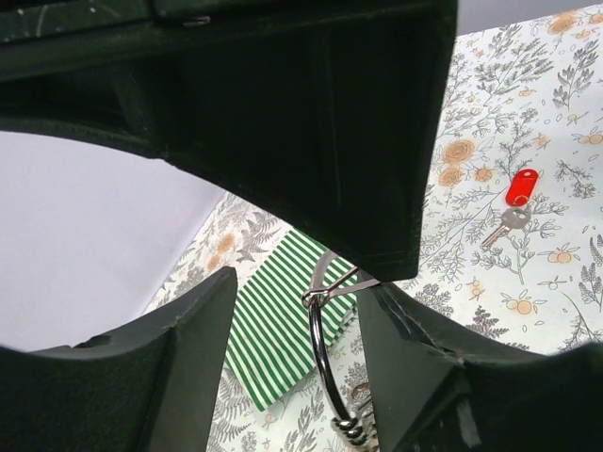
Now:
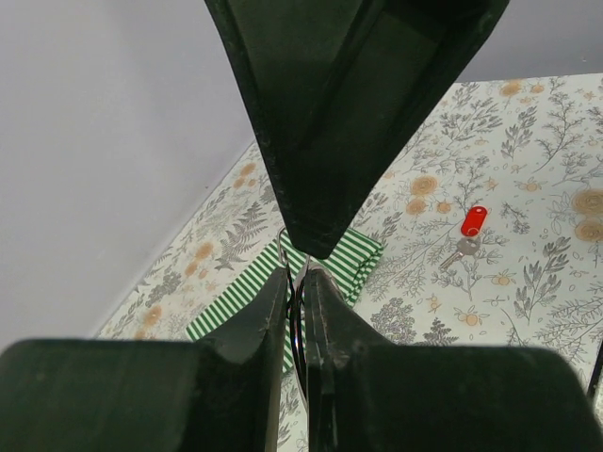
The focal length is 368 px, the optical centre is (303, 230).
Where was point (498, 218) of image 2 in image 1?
[553, 182]
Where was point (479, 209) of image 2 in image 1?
[527, 173]
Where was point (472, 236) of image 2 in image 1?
[520, 206]
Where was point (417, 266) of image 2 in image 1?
[454, 245]
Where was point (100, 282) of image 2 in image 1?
[127, 281]
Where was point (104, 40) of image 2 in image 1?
hidden
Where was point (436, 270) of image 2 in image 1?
[477, 249]
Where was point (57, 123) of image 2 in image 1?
hidden
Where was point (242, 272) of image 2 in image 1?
[263, 264]
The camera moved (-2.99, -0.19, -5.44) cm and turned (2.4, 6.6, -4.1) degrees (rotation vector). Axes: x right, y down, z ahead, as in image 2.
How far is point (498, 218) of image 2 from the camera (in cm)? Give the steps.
In image 1: (553, 182)
Lens distortion: small
Without the rotation = (553, 182) rotated by (-2.4, -6.6, 4.1) degrees = (497, 216)
Disparity in y = 216 - 218 = -2 px, too small to triangulate
Estimated depth ≈ 45.2 cm
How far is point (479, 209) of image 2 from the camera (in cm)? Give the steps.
In image 1: (527, 173)
Lens distortion: small
Without the rotation = (527, 173) rotated by (-2.4, -6.6, 4.1) degrees = (474, 205)
Disparity in x = 474 - 479 = -5 px, too small to triangulate
Estimated depth ≈ 47.1 cm
